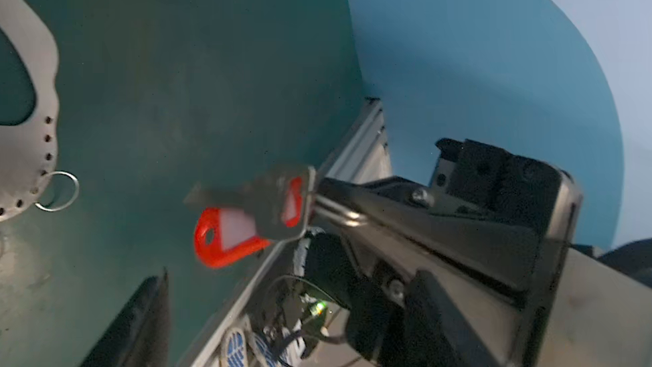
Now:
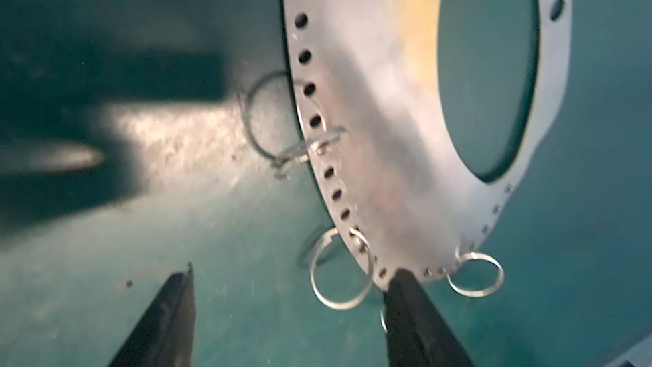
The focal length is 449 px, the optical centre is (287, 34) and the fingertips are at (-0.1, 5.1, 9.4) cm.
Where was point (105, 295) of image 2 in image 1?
out of view
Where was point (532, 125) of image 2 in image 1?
[34, 68]
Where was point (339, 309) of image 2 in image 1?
out of view
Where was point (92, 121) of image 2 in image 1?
out of view
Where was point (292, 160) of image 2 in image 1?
out of view
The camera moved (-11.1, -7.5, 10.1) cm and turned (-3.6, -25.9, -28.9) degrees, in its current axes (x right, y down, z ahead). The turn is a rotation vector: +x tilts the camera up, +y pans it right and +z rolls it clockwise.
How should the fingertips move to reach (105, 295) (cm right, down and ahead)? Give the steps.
In image 1: out of view, so can't triangulate
Depth by eye ~ 11.3 cm
Right of the camera ~ -4.6 cm
Down from the camera ~ 6.0 cm
From the fingertips = (right, down, depth) - fingertips = (-4.6, 6.0, 11.3) - (-0.1, 5.1, 9.4) = (-4.5, 0.9, 1.9) cm
If I closed now, would that point be between the fingertips? maybe
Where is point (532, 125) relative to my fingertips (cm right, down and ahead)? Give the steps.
In image 1: (34, 68)
Lens distortion: small
With the camera's turn undone = (34, 68) rotated by (3.6, 25.9, 28.9) degrees = (271, -26)
Disparity in x = 271 - 532 = -261 px
Pixels from centre = 271 - 287 = -16 px
Depth = (focal length * move right - pixels from centre * move ahead) / disparity = (449 * (-11.1) - (-16) * 10.1) / (-261) = (-4983.9 - (-161.6)) / (-261) = -4822.3 / (-261) = 18.5 cm
Right of the camera ~ 10.1 cm
Down from the camera ~ 3.4 cm
From the fingertips = (right, down, depth) - fingertips = (10.1, 3.4, 18.5) - (-0.1, 5.1, 9.4) = (10.2, -1.7, 9.1) cm
If I closed now, would that point be between the fingertips? no
